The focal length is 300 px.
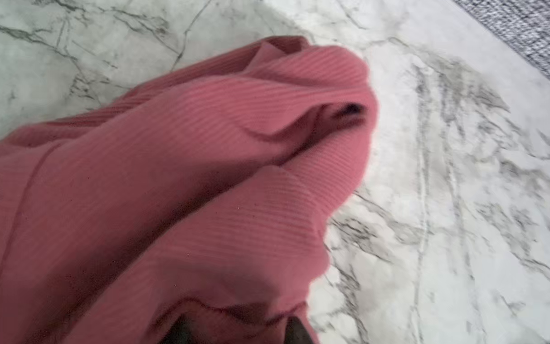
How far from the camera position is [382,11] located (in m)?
0.23

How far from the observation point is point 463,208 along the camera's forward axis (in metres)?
0.23

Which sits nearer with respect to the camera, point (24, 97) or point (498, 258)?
point (24, 97)

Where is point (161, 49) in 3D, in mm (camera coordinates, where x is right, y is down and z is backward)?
(-56, -56, -140)

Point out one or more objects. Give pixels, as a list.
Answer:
- cloth (162, 188)

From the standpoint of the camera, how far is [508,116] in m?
0.28

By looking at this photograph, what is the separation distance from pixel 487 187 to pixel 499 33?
0.18 meters

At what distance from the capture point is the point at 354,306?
0.17 m

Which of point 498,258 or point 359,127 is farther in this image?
point 498,258

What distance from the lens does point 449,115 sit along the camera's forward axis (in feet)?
0.80

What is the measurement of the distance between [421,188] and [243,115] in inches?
6.34

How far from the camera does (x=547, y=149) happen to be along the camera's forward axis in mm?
303

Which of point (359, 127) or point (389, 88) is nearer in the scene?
point (359, 127)

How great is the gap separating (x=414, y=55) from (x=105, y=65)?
21.0cm

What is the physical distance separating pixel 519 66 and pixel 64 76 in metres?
0.37

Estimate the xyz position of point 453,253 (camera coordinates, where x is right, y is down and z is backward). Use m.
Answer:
(0.113, 0.049, -0.218)

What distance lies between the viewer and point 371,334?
174mm

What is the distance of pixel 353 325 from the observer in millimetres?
169
